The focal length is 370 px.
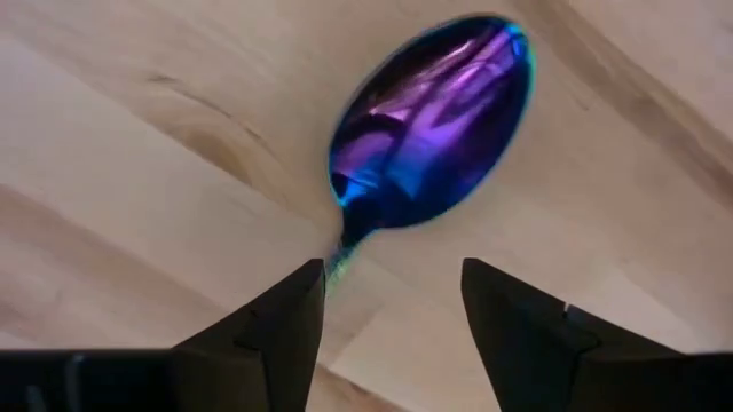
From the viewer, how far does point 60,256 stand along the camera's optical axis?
0.114m

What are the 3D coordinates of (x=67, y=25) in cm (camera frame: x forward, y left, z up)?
(9.3, 7.5, 4.6)

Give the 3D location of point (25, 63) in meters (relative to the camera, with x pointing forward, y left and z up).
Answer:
(0.095, 0.088, 0.037)

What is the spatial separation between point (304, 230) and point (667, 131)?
111mm

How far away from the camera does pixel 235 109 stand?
0.101 m

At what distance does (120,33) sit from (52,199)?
53mm

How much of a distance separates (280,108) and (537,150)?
2.93 inches

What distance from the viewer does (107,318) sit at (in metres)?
0.121

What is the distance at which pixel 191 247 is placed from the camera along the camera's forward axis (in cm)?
11.4

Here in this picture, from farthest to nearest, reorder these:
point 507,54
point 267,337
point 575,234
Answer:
point 575,234
point 507,54
point 267,337

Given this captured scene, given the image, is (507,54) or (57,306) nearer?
(507,54)

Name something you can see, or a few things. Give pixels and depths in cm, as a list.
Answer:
- spoon (435, 115): 9.5 cm

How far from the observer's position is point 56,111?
0.326ft

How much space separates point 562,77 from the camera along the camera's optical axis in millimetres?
101

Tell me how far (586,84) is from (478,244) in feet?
0.179

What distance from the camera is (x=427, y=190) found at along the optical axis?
10.2 cm

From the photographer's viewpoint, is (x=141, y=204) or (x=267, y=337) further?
(x=141, y=204)

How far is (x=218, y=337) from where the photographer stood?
0.060 meters
